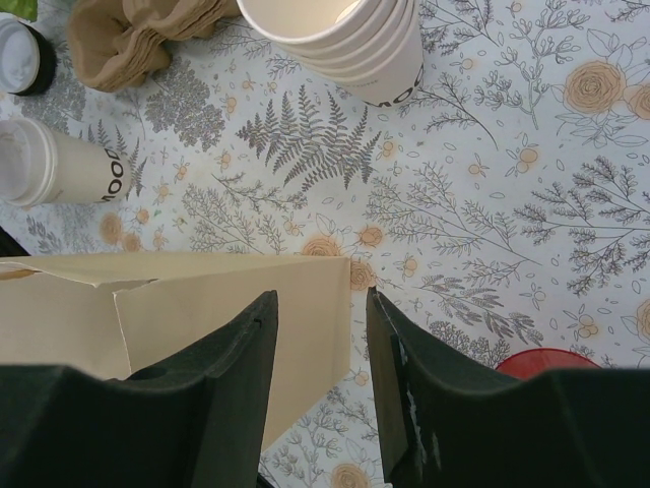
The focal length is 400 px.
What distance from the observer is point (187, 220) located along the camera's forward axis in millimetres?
455

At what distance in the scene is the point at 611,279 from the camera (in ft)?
0.986

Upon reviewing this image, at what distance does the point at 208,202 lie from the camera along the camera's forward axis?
1.454 ft

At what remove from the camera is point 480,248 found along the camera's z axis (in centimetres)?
33.6

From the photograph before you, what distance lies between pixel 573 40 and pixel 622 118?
2.83 inches

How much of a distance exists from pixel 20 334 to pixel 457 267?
1.143ft

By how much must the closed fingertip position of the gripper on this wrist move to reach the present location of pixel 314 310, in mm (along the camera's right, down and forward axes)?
(-7, 27, 145)

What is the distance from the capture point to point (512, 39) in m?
0.323

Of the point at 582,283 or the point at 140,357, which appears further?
the point at 582,283

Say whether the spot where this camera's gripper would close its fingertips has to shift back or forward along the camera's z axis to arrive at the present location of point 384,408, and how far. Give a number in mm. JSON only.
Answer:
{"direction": "back", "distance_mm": 44}

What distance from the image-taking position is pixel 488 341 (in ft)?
1.101

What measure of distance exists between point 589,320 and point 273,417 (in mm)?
251

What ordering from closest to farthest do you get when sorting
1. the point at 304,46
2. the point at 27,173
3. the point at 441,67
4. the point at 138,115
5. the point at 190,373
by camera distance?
the point at 190,373 < the point at 304,46 < the point at 441,67 < the point at 27,173 < the point at 138,115

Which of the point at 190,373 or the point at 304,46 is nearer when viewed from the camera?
the point at 190,373

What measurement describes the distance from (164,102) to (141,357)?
0.409 m

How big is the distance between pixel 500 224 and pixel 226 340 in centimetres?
29.2

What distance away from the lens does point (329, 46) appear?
21.2 cm

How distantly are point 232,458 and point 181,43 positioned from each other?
48.8 centimetres

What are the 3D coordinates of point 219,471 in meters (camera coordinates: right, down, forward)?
(-0.020, 0.041, 0.074)

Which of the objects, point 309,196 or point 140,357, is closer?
point 140,357

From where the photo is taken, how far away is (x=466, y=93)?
33.8 centimetres

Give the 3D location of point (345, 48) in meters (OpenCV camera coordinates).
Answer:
(0.011, -0.109, 0.216)

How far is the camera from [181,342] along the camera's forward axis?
0.523ft

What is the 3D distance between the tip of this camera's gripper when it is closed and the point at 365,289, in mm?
231

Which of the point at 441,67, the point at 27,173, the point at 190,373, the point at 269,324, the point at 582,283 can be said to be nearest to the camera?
the point at 190,373

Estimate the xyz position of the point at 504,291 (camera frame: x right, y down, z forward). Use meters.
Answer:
(0.149, 0.036, 0.330)

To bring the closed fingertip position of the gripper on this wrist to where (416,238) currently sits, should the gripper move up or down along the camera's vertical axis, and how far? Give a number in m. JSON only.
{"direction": "up", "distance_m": 0.028}
